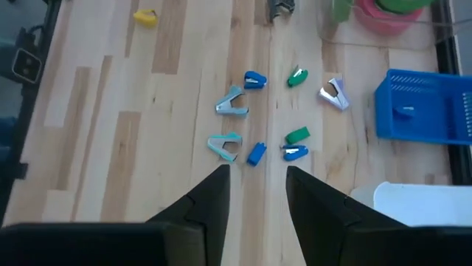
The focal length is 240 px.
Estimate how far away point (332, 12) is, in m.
0.400
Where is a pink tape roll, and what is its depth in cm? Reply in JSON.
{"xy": [371, 15], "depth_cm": 44.8}
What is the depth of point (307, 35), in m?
0.457
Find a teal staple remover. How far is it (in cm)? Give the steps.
Location: (217, 140)
Endpoints: (219, 154), (229, 133)
Size in the image = √((229 - 219)² + (154 - 133)²) = 23 px
True size ≈ 3.8 cm
Depth = focal length × true size / size in the image = 240 × 3.8 / 23 = 39.7 cm
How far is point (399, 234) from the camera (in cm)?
4.1
